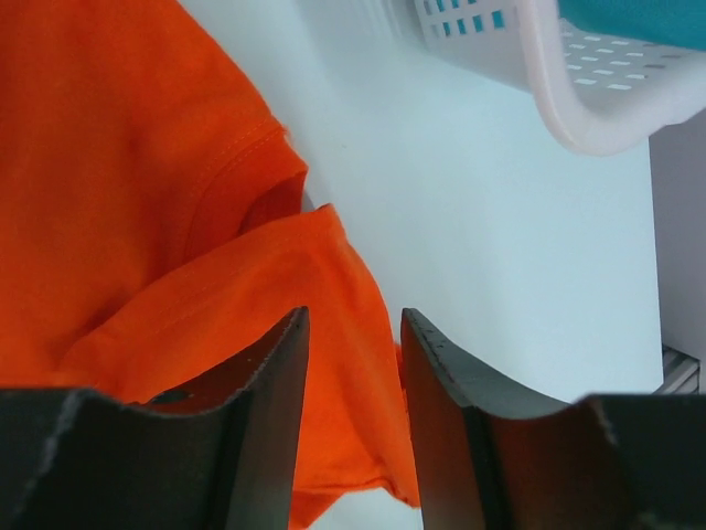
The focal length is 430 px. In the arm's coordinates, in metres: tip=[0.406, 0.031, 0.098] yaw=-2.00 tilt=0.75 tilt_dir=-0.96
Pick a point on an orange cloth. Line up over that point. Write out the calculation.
Orange cloth: pixel (158, 243)
Going straight down, the gripper lands at: (309, 279)
Error right in the picture ≈ -0.060 m
Error up in the picture ≈ 0.019 m
Picture right, in the arm's axes = (cos(yaw), sin(yaw)) = (cos(-2.00), sin(-2.00)) = (-0.416, -0.909)
Picture up, in the arm's axes = (-sin(yaw), cos(yaw)) = (0.909, -0.416)
Move = error right × picture right + error up × picture up = -0.060 × (-0.416, -0.909) + 0.019 × (0.909, -0.416) = (0.042, 0.047) m
Target = tip + move = (0.406, 0.031) + (0.042, 0.047) = (0.448, 0.078) m
Length of the move = √(0.042² + 0.047²) = 0.063 m
Lined up before moving (within 0.02 m)? 0.063 ≥ 0.02, so no
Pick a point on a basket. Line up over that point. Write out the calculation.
Basket: pixel (607, 91)
Going straight down, the gripper lands at: (309, 279)
Error right in the picture ≈ 0.100 m
Error up in the picture ≈ 0.077 m
Picture right, in the arm's axes = (cos(yaw), sin(yaw)) = (cos(-2.00), sin(-2.00)) = (-0.416, -0.909)
Picture up, in the arm's axes = (-sin(yaw), cos(yaw)) = (0.909, -0.416)
Move = error right × picture right + error up × picture up = 0.100 × (-0.416, -0.909) + 0.077 × (0.909, -0.416) = (0.028, -0.123) m
Target = tip + move = (0.406, 0.031) + (0.028, -0.123) = (0.434, -0.092) m
Length of the move = √(0.028² + (-0.123)²) = 0.126 m
Lined up before moving (within 0.02 m)? 0.126 ≥ 0.02, so no
